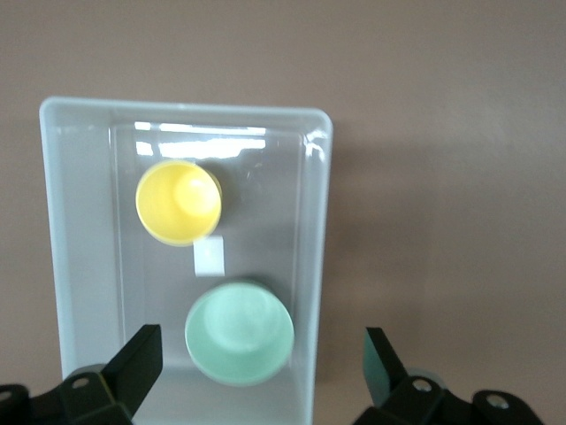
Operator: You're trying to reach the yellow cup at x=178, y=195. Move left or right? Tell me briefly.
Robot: For the yellow cup at x=178, y=195, it's left.
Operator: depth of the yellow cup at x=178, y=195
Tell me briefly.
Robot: I'd say 395 mm.
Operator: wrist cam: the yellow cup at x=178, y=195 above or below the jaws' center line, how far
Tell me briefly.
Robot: Roughly 66 mm up.
